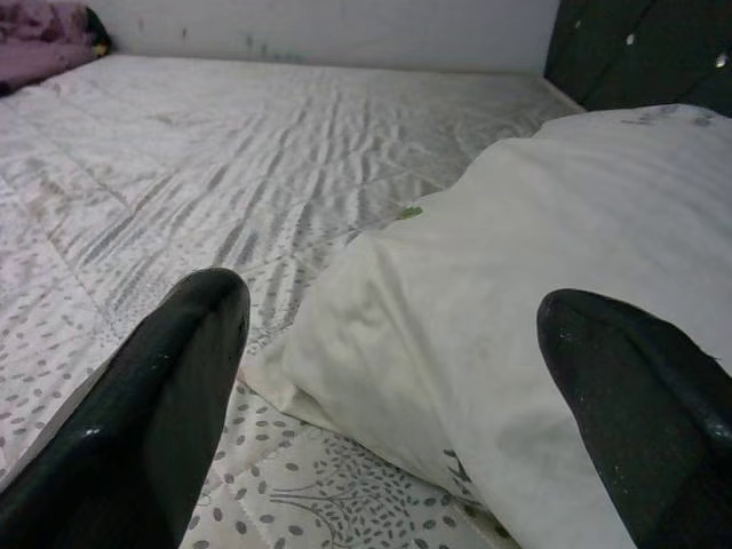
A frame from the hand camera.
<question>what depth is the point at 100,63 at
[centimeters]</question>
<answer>About 123.1 centimetres from the camera.</answer>
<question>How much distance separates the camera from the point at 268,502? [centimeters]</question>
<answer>Looks like 29.3 centimetres.</answer>
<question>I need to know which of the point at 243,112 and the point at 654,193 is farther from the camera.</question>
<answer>I think the point at 243,112.</answer>
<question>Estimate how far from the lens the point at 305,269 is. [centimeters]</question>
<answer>The camera is 50.6 centimetres from the point at 305,269.</answer>
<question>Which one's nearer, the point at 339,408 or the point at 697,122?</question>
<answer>The point at 339,408 is closer.</answer>
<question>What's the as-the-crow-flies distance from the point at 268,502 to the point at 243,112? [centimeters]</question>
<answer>About 82.0 centimetres, straight-line.</answer>
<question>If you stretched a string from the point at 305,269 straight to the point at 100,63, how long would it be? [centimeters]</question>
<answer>Approximately 111.8 centimetres.</answer>
